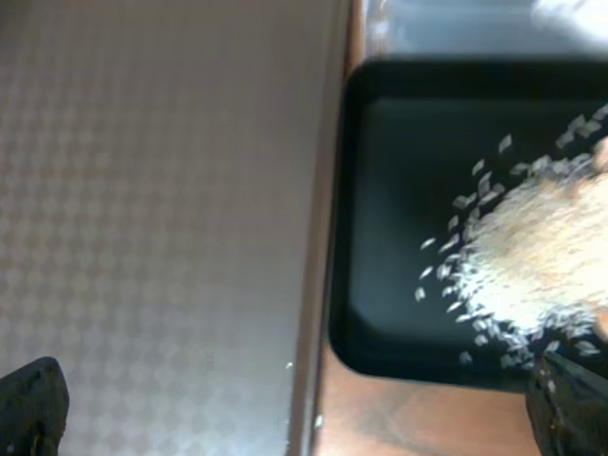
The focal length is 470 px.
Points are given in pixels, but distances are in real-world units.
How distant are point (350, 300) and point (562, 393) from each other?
21.1 centimetres

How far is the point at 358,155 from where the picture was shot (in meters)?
0.312

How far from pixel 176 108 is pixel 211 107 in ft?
0.085

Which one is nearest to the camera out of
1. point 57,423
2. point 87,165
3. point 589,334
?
point 57,423

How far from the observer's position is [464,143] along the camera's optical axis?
0.999 ft

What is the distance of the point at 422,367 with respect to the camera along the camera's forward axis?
28.0cm

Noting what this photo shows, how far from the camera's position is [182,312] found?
30.4 centimetres

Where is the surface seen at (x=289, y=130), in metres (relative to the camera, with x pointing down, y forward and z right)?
(-0.067, 0.320, -0.010)

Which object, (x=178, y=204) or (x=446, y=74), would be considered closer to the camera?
(x=446, y=74)

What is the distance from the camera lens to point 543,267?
0.923ft

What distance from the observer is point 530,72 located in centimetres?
28.0

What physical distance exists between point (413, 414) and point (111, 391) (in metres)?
0.190

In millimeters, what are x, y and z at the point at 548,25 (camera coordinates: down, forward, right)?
(-125, 291, 150)

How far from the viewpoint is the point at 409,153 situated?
1.010 ft

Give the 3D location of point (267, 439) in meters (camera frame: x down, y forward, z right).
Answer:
(0.128, 0.282, -0.022)

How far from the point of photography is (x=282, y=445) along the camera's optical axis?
0.918ft

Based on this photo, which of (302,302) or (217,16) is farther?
(217,16)

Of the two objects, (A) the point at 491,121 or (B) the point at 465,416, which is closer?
(B) the point at 465,416

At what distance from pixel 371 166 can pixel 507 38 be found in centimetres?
11.6

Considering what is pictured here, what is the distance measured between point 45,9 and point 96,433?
1.069 ft

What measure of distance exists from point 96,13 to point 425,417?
0.375 metres

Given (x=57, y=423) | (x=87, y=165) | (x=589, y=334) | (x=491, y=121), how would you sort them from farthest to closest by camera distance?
1. (x=87, y=165)
2. (x=491, y=121)
3. (x=589, y=334)
4. (x=57, y=423)

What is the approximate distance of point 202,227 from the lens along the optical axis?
12.37 inches
